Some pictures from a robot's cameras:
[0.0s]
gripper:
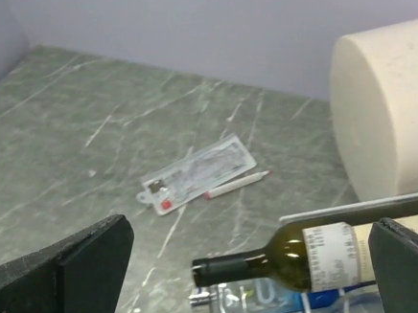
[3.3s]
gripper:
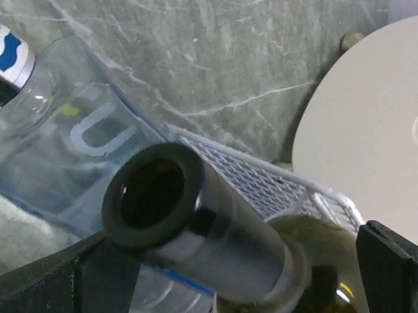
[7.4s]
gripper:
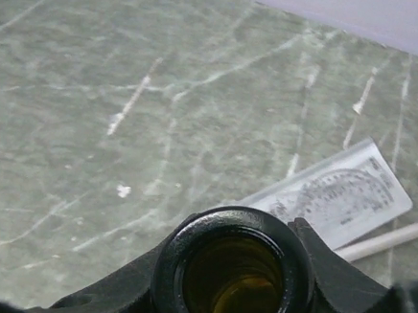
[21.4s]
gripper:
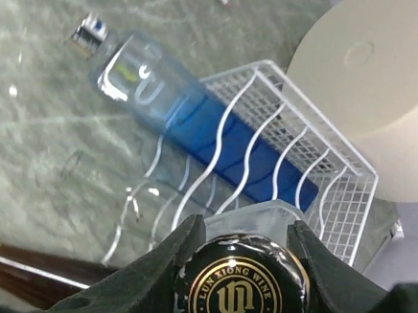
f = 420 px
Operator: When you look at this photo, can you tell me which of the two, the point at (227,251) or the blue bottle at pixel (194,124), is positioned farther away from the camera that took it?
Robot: the blue bottle at pixel (194,124)
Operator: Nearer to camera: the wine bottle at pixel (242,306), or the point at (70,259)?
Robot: the wine bottle at pixel (242,306)
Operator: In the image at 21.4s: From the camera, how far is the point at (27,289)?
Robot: 13.4 inches
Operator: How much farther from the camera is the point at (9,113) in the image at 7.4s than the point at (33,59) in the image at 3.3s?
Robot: 12.0 inches
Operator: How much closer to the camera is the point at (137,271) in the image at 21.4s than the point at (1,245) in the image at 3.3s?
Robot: 5.6 inches
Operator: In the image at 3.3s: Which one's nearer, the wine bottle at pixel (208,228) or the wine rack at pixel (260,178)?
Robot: the wine bottle
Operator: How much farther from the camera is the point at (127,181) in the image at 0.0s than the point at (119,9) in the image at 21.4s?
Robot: 10.5 inches
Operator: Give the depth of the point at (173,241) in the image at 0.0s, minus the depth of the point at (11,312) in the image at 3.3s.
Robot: 21.3 inches
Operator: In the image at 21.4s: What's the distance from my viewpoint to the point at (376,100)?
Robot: 16.1 inches
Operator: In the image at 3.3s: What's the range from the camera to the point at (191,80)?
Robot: 11.5 inches
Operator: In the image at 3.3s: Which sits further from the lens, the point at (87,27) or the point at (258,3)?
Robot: the point at (258,3)
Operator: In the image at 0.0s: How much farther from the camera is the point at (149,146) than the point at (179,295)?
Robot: 7.0 inches
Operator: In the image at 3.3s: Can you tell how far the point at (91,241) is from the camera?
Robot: 4.8 inches
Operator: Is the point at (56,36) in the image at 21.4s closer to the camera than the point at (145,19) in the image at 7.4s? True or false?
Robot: true
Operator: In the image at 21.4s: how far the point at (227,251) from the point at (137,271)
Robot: 0.8 inches
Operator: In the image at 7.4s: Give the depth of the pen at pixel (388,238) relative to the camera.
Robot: 14.1 inches
